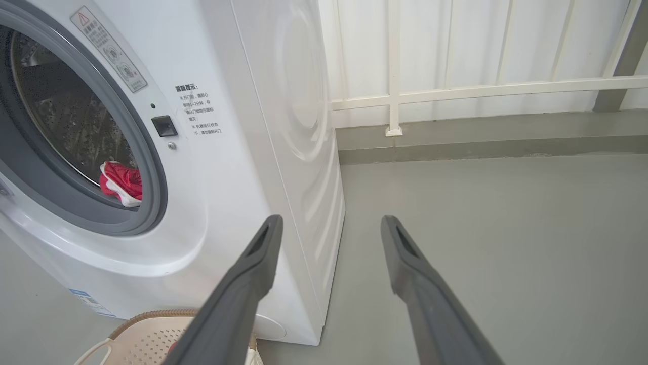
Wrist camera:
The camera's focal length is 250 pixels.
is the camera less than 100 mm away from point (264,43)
nope
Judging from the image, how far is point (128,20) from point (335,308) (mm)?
580 mm
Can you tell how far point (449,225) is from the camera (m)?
0.698 m
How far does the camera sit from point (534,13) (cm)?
83.9 cm
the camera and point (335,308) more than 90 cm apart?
nope
